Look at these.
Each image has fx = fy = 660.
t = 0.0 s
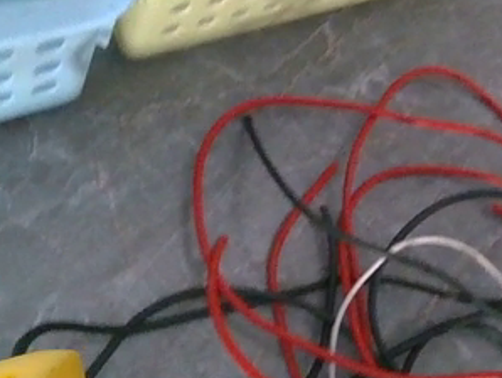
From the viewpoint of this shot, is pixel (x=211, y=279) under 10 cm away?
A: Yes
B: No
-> B
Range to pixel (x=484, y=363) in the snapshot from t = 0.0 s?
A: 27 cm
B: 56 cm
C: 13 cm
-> A
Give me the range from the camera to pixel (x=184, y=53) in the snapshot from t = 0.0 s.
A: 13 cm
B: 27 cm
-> B
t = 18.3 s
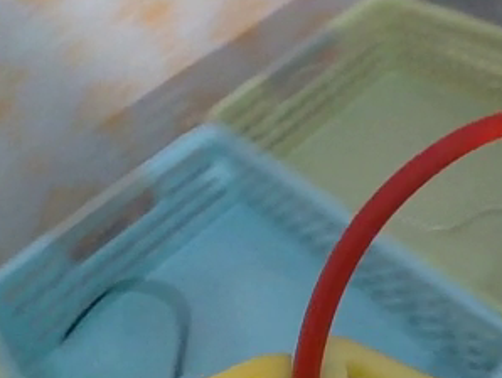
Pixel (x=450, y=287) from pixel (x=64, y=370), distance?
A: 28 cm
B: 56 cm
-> A
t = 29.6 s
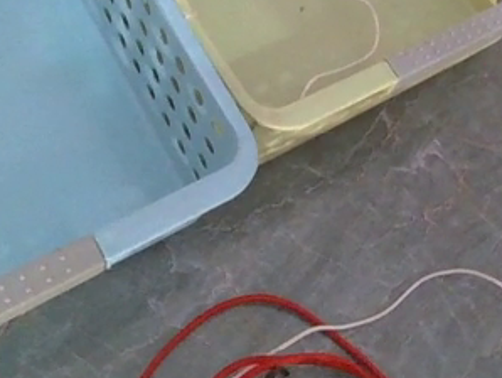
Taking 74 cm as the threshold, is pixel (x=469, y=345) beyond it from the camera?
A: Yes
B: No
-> B
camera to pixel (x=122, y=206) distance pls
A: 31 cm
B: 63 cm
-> A
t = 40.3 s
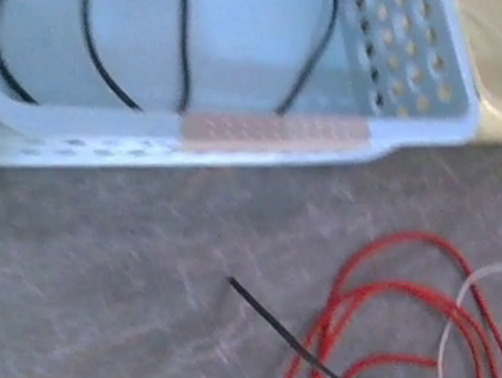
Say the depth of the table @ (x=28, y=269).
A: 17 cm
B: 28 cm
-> B
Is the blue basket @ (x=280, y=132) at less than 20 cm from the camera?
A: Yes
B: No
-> B
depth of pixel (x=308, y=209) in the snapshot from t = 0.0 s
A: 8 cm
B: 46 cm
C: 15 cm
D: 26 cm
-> D
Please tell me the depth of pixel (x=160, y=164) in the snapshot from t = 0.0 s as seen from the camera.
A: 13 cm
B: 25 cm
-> B
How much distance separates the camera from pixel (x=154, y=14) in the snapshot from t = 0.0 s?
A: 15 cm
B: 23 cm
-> B
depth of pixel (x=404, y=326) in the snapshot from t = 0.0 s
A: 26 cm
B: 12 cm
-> A
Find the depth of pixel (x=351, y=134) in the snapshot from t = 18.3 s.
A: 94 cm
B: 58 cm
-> B
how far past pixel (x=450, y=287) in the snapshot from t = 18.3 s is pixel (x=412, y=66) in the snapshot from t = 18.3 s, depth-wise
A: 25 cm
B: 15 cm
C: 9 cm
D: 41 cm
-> A
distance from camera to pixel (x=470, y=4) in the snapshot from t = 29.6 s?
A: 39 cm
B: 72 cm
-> A
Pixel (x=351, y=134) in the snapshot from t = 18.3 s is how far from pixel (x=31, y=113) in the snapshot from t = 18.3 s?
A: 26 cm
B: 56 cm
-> A
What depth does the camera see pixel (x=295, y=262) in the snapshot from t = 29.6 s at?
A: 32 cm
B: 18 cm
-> A
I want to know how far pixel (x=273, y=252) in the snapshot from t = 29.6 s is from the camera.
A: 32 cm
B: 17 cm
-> A
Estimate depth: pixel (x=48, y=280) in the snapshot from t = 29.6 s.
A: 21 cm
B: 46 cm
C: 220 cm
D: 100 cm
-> A
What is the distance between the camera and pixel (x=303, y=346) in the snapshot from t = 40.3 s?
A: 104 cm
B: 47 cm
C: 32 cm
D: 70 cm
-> C
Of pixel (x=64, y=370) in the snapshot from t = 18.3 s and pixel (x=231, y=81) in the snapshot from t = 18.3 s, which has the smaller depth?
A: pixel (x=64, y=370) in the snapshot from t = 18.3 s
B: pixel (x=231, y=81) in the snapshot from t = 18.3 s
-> A
